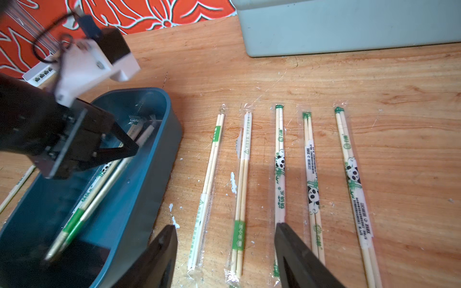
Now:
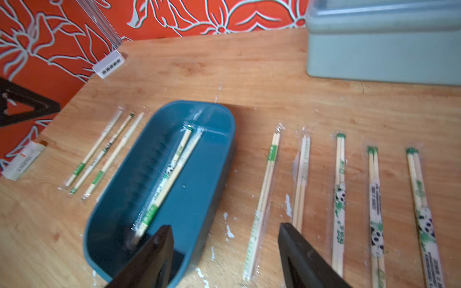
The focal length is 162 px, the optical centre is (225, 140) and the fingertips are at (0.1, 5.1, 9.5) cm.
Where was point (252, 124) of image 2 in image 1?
[197, 110]
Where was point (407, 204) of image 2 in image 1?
[337, 158]
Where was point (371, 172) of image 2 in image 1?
[306, 135]
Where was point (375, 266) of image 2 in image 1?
[313, 223]
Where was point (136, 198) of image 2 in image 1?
[71, 205]
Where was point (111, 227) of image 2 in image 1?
[35, 245]
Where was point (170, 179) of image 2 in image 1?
[103, 176]
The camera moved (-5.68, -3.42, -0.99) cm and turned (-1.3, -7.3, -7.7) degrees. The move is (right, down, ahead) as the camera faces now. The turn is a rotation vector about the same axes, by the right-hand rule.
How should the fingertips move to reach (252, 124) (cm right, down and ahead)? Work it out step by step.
Same point in image 1: (197, 110)
Lens distortion: small
Corrected for the turn = (197, 110) rotated by (1.3, 7.3, 7.7) degrees = (222, 104)
Shift in x = 222 − 252 = -30 px
Pixels from centre = 222 − 225 = -3 px
Depth = (focal length × move right − pixels from centre × move ahead) ÷ shift = (162 × (-5.68) − (-3) × (-0.99)) ÷ (-30) = (-920.16 − 2.97) ÷ (-30) = -923.13 ÷ (-30) = 30.8 cm
Right of the camera = (x − centre x) × depth ÷ focal length = (252 − 225) × 30.8 ÷ 162 = 5.1 cm
Down from the camera = (y − centre y) × depth ÷ focal length = (124 − 140) × 30.8 ÷ 162 = -3.0 cm
Offset = (right, down, depth) − fingertips = (5.1, -3.0, 30.8) − (0.1, 5.1, 9.5) = (5.0, -8.1, 21.3) cm
If I closed now, would that point be between the fingertips? no
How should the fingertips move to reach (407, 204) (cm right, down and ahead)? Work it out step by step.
Same point in image 1: (337, 158)
Lens distortion: small
Corrected for the turn = (337, 158) rotated by (1.3, 7.3, 7.7) degrees = (366, 174)
Shift in x = 366 − 407 = -41 px
Pixels from centre = 366 − 225 = 141 px
Depth = (focal length × move right − pixels from centre × move ahead) ÷ shift = (162 × (-5.68) − 141 × (-0.99)) ÷ (-41) = (-920.16 − (-139.59)) ÷ (-41) = -780.57 ÷ (-41) = 19.0 cm
Right of the camera ≈ 21.4 cm
Down from the camera ≈ 7.1 cm
Offset = (right, down, depth) − fingertips = (21.4, 7.1, 19.0) − (0.1, 5.1, 9.5) = (21.3, 2.0, 9.5) cm
If I closed now, would that point be between the fingertips? no
